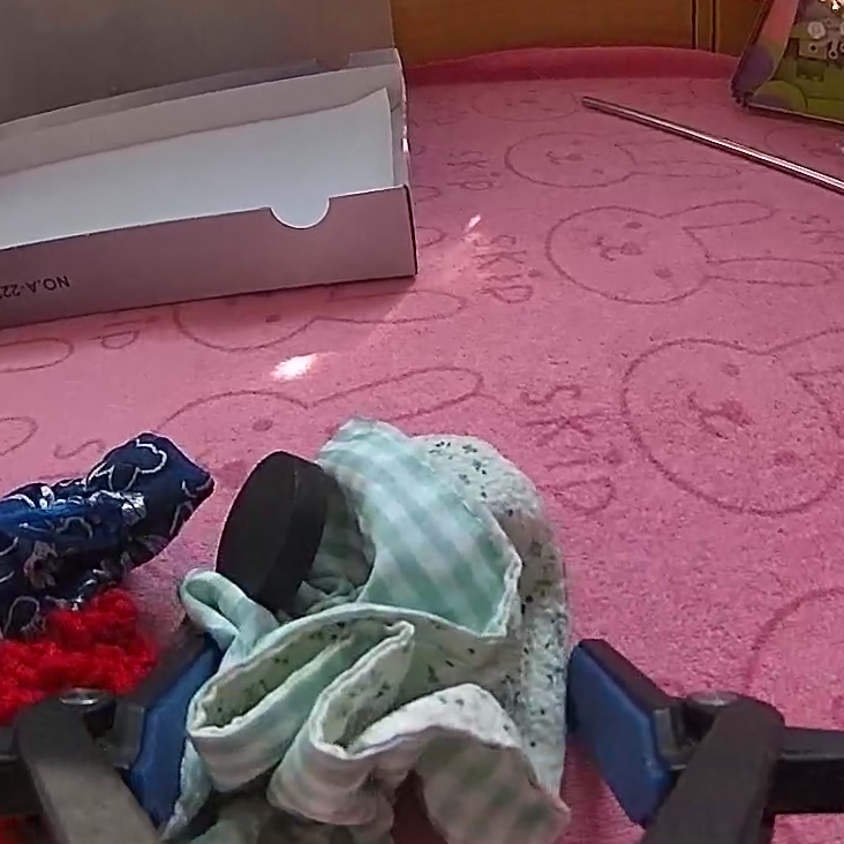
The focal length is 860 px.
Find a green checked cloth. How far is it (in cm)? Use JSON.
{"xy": [419, 657], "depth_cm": 11.5}
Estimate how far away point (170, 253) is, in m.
0.293
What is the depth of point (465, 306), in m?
0.288
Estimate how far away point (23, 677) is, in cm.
13.2
